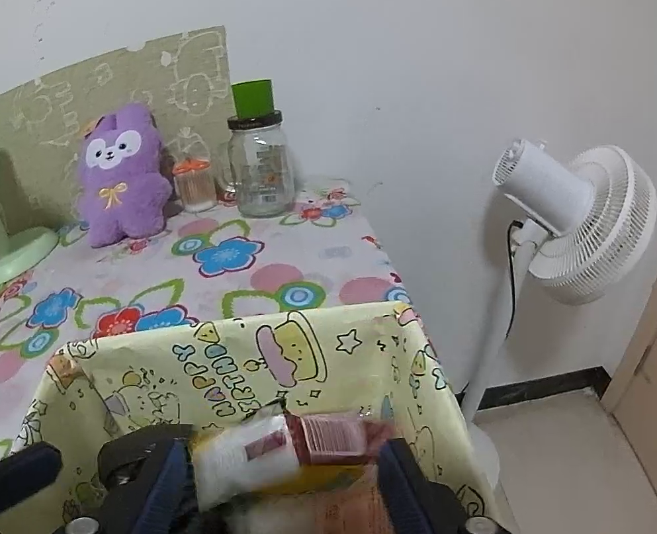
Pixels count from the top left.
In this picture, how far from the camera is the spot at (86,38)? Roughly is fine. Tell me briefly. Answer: Around 49cm.
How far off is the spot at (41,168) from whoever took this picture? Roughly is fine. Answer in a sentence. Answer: Its depth is about 58cm.
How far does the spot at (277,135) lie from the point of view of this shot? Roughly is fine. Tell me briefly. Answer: Looks like 51cm.
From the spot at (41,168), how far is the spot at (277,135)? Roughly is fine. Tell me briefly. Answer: approx 44cm
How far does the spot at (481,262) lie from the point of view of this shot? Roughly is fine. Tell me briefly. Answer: Roughly 82cm.
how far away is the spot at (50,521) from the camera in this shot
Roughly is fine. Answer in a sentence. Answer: The spot at (50,521) sits about 13cm away.
